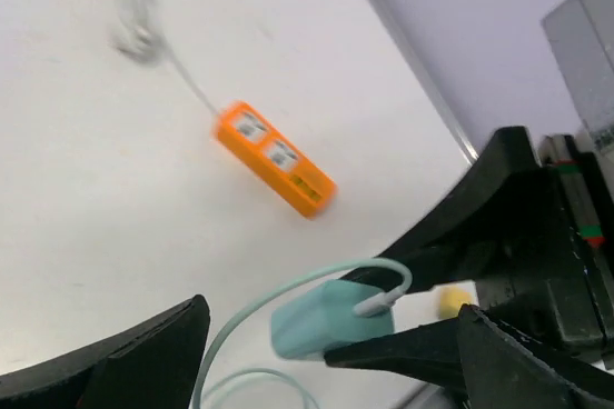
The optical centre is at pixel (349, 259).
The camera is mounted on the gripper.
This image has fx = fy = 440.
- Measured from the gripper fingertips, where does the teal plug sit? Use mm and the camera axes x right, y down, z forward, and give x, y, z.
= -8, 10, 39
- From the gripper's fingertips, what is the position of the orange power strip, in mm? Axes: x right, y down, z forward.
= -119, -168, 362
